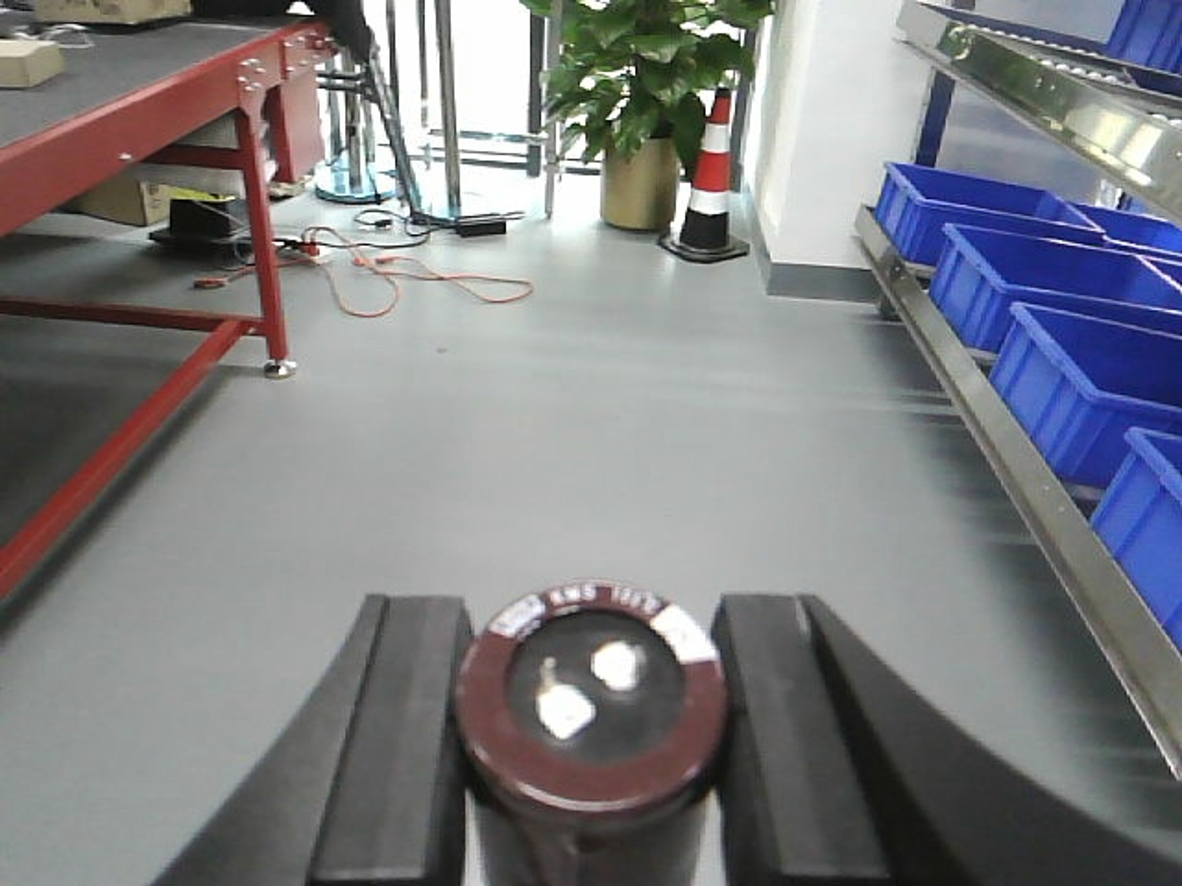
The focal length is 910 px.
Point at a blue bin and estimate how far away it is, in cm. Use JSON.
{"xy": [1081, 379], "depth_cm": 141.4}
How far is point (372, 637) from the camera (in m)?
0.11
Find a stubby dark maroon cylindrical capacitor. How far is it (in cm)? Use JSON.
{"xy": [588, 691], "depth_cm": 10.0}
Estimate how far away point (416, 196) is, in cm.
297.5
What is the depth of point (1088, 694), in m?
1.51
